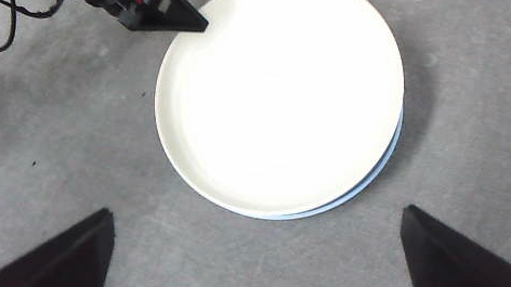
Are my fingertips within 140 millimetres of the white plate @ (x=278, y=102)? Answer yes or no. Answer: No.
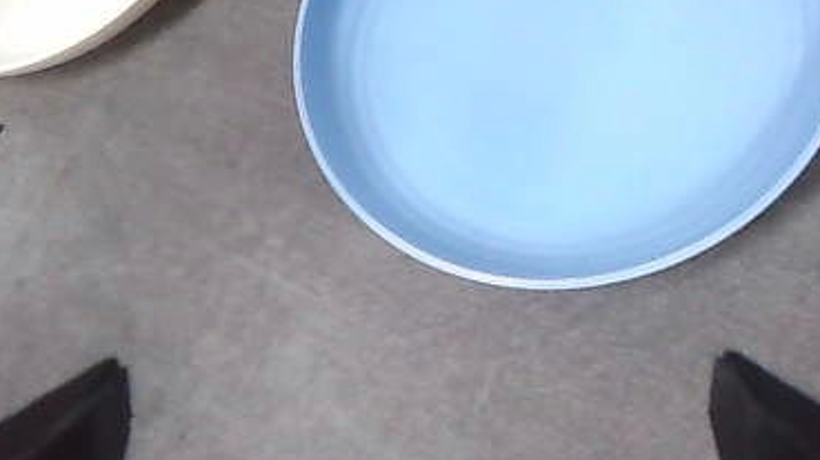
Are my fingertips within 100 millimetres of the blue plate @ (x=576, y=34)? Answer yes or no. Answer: No.
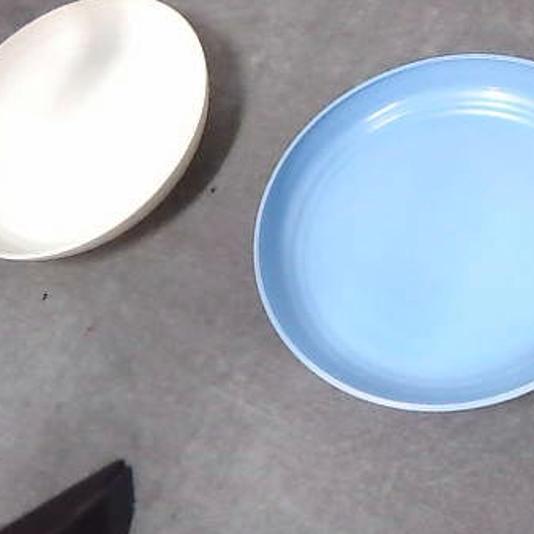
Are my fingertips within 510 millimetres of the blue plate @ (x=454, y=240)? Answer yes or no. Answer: Yes.
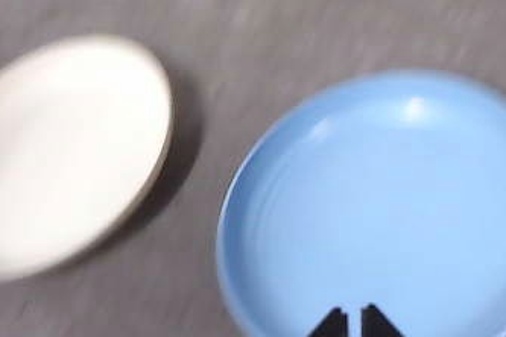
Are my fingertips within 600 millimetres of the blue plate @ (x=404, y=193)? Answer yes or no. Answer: Yes.
